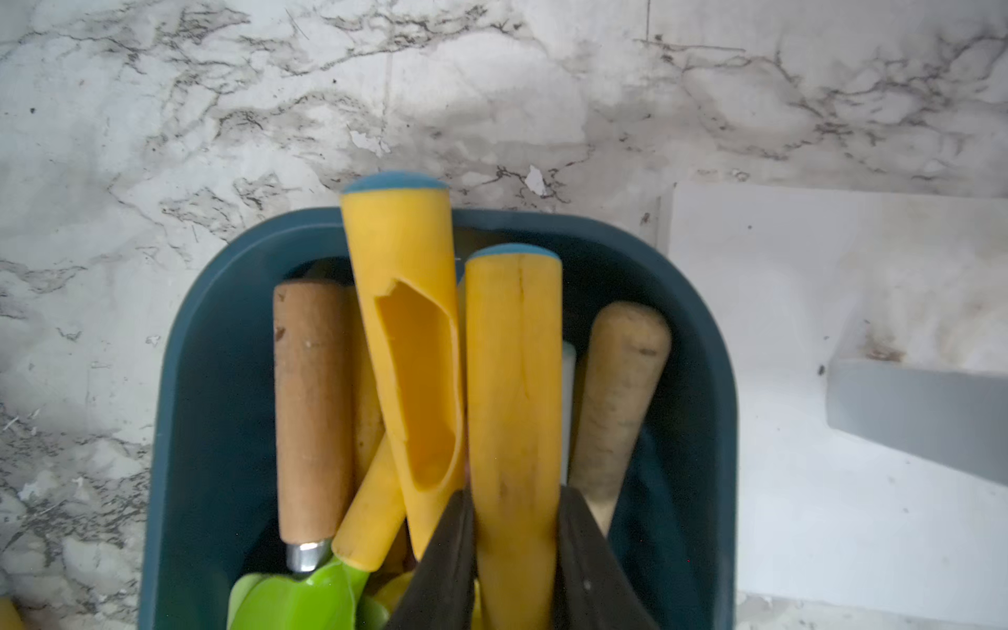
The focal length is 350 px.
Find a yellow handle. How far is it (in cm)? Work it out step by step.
Location: (516, 425)
Endpoints: (469, 438), (561, 437)
Apparent size = sqrt((561 - 469)^2 + (438 - 437)^2) = 92 px
Real size: about 2.0 cm
Depth = focal length * real size / apparent size = 350 * 2.0 / 92 = 7.6 cm
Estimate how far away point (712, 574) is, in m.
0.09
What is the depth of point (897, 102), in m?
0.15
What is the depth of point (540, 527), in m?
0.07
